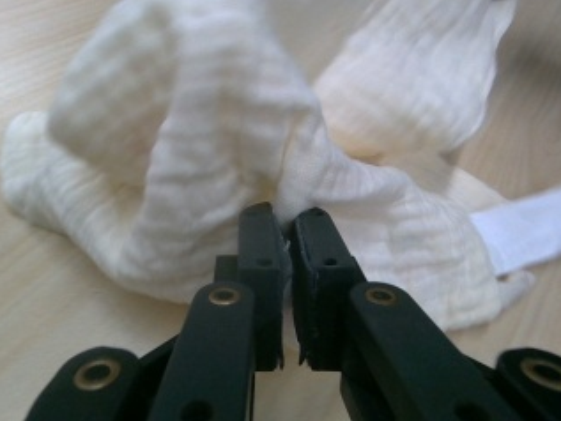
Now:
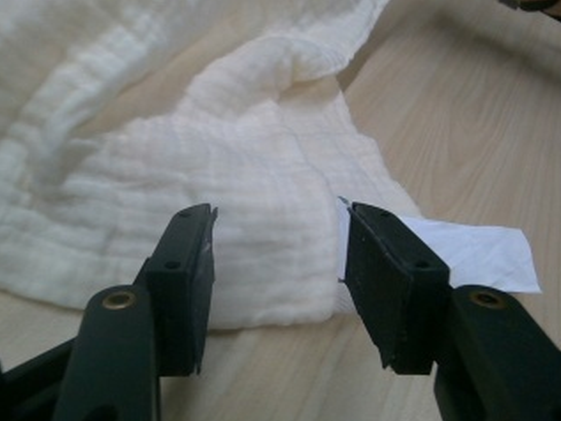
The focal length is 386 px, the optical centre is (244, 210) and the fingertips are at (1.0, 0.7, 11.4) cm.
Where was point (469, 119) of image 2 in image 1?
[550, 139]
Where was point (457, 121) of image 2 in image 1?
[536, 142]
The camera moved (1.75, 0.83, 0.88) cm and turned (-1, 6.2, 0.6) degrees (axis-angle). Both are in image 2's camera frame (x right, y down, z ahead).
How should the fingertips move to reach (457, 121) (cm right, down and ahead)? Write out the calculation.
In image 1: (536, 142)
Lens distortion: small, but the shift is too small to rely on once the turn is undone
Estimated depth ≈ 24.2 cm
Right of the camera ≈ 13.5 cm
Down from the camera ≈ -5.7 cm
Offset = (right, down, depth) - fingertips = (13.5, -5.7, 24.2) - (1.0, 0.7, 11.4) = (12.5, -6.4, 12.8) cm
Between the fingers? no
